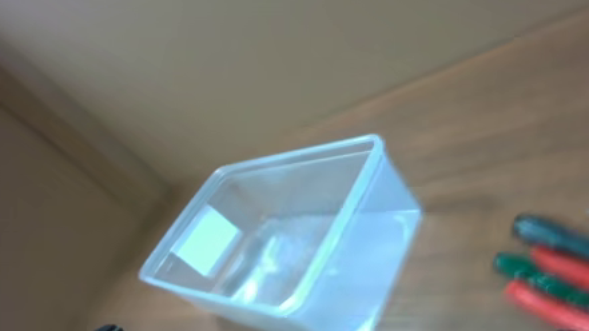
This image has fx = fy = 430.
[request] Looking at this photo, what's the depth of the spot at (381, 140)?
[reply] I'd estimate 37.7cm.
[request] depth of the spot at (478, 208)
[reply] Roughly 38.0cm from the viewpoint.
[request] How far off is the spot at (211, 207) from whoever took this picture?
[reply] Close to 60.1cm.
[request] How long would a straight line from the spot at (468, 235) to the spot at (303, 248) be?
[reply] roughly 21.3cm
[request] Calculate the distance from the spot at (253, 114) to the spot at (474, 218).
[reply] 53.0cm or so.
[request] camera to the spot at (253, 114) distance pls
[reply] It's roughly 82.7cm from the lens.
[request] In the actual world, the spot at (211, 207) is how far from the spot at (381, 140)?
[reply] Estimated: 30.3cm.
[request] Is the spot at (474, 218) or is the spot at (303, 248) the farther one from the camera?
[reply] The spot at (303, 248), it's more distant.
